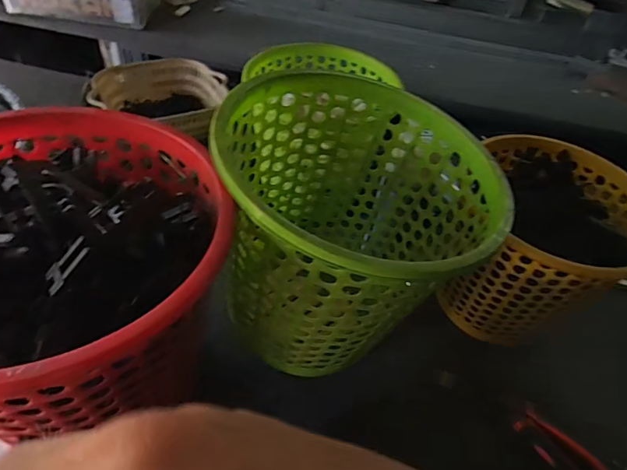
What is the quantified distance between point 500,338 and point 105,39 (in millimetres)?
1508

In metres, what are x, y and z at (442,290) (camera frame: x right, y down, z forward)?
(0.161, 0.069, 0.543)

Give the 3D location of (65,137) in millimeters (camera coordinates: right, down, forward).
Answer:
(-214, -84, 375)

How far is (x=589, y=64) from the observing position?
1.57 metres

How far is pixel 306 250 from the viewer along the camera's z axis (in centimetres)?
26.8

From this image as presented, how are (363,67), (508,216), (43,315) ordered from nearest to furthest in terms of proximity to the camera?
(43,315) → (508,216) → (363,67)

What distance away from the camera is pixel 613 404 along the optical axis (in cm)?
71.5

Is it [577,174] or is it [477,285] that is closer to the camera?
[477,285]

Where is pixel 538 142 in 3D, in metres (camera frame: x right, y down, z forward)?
(0.269, -0.111, 0.523)

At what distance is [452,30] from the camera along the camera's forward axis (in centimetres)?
168.9

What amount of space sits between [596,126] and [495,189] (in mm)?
1116

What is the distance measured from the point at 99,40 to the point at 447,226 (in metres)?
1.46

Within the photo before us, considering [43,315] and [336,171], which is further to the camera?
[336,171]

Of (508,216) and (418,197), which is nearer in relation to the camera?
(508,216)

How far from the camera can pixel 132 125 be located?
0.36 m

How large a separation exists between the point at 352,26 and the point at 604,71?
904mm

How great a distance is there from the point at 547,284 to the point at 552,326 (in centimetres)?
26.9

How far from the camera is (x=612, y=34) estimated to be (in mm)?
1569

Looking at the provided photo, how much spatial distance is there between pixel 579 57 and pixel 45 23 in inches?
72.44

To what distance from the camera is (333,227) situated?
0.57 m

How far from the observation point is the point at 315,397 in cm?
44.7

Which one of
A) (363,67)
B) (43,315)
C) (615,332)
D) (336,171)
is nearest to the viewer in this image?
(43,315)

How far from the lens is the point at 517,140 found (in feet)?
1.70
